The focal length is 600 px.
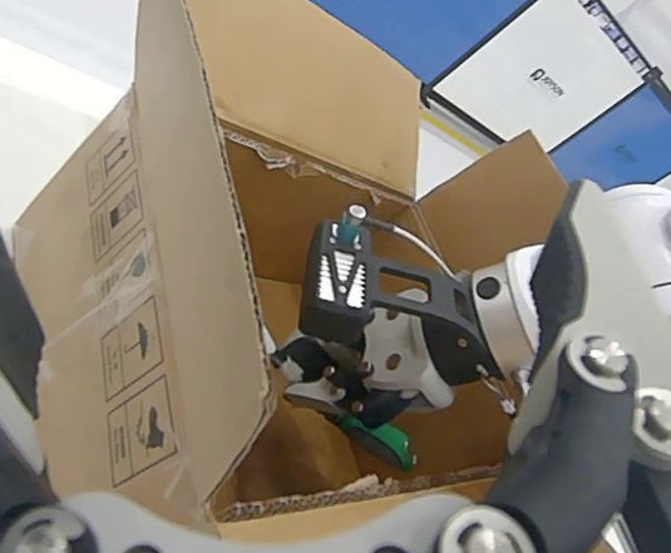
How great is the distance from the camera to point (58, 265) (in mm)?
344

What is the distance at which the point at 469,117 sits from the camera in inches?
145.99

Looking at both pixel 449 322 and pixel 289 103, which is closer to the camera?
pixel 449 322

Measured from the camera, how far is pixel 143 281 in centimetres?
26.7

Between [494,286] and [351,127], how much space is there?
7.51 inches

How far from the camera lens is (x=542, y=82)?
141.22 inches

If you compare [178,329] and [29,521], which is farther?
[178,329]

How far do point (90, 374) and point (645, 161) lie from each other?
463.0 centimetres

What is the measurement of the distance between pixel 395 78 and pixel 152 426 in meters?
0.407

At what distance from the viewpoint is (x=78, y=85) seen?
532 mm

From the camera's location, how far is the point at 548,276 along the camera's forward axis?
0.372 feet

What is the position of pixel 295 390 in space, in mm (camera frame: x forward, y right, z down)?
(449, -29, 79)

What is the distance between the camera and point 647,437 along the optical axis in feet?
0.291

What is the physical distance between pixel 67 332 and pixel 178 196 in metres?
0.137

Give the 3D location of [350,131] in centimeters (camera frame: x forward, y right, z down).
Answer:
(49.2, 1.4, -12.1)

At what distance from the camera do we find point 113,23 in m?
1.697

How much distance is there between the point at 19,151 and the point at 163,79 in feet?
0.909

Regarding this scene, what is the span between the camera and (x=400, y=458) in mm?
507

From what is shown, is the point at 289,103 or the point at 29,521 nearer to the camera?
the point at 29,521

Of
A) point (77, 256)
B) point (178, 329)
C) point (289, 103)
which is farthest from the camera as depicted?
point (289, 103)

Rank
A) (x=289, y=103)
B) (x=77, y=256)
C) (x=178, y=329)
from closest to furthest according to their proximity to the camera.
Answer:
(x=178, y=329), (x=77, y=256), (x=289, y=103)

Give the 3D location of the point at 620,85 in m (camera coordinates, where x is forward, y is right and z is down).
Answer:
(3.747, 1.772, -1.182)

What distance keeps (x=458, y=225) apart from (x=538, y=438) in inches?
17.83
